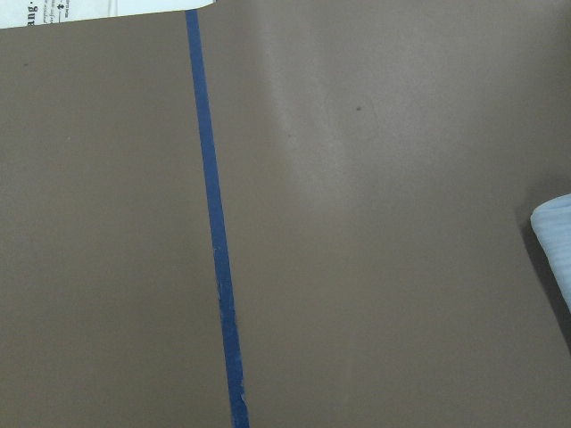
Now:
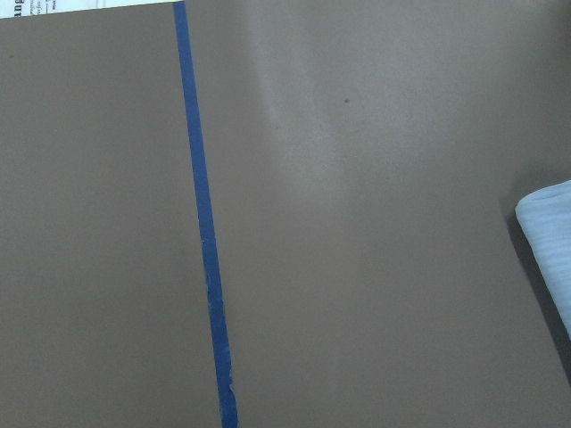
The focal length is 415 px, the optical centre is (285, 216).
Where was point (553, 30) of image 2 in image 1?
[567, 37]
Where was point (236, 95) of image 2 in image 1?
[248, 103]
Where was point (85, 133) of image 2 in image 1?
[97, 140]
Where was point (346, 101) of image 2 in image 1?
[358, 108]
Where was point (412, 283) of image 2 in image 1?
[426, 293]
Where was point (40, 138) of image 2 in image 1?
[53, 145]
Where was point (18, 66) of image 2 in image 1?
[32, 74]
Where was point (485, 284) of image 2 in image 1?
[500, 294]
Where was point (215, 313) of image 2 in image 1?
[227, 322]
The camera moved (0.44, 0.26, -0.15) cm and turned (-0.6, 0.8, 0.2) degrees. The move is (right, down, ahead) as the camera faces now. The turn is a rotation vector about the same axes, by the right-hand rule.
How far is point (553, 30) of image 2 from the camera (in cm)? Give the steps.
Same point in image 1: (567, 37)
Lens distortion: small
With the camera's turn undone = (567, 37) rotated by (0.6, -0.8, -0.2) degrees = (559, 33)
Shift in x = 559 - 553 = 6 px, too small to triangulate
Depth ~ 36.2 cm
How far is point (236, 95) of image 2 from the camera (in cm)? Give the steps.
Same point in image 1: (248, 103)
Lens distortion: small
With the camera's turn undone = (248, 103) rotated by (0.6, -0.8, -0.2) degrees = (242, 98)
Shift in x = 242 - 236 = 6 px, too small to triangulate
Depth ~ 32.4 cm
